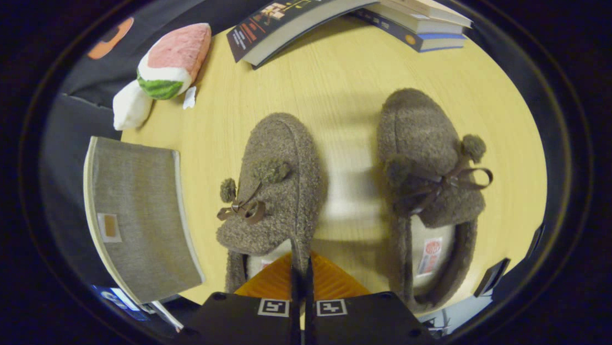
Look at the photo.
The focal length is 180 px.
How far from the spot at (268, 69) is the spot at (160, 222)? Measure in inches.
12.5 inches
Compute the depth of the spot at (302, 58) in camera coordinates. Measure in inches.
8.6 inches
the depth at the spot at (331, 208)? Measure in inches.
7.0 inches
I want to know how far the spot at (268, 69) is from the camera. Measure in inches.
9.1 inches
